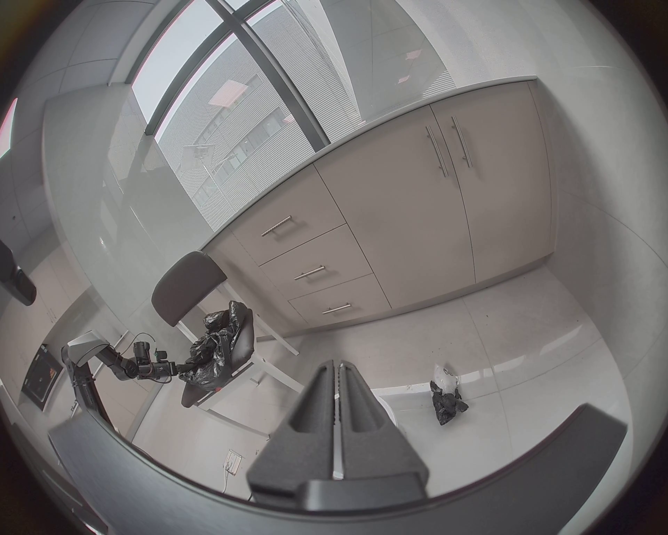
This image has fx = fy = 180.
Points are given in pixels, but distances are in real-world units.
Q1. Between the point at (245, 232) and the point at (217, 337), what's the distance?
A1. Approximately 41.4 centimetres.

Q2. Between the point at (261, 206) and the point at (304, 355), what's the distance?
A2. Approximately 82.2 centimetres.

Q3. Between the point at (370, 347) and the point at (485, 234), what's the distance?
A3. Approximately 68.1 centimetres.

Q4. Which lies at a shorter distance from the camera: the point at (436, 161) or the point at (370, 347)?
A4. The point at (436, 161).

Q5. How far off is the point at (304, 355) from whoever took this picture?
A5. Approximately 97.2 centimetres.

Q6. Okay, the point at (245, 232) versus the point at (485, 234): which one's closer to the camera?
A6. The point at (485, 234).

